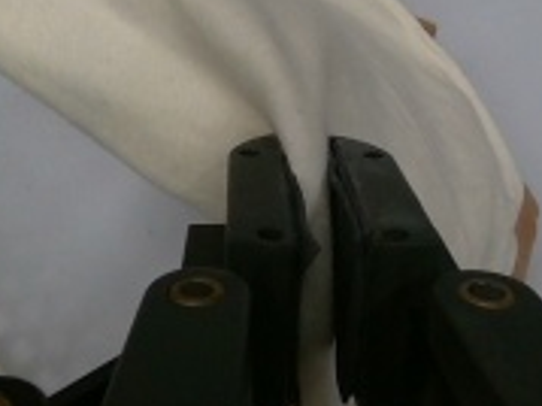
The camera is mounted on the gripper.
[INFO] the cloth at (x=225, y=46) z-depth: 110 mm.
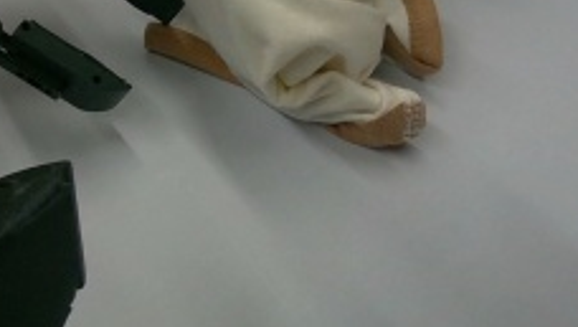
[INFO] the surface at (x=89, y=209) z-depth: 188 mm.
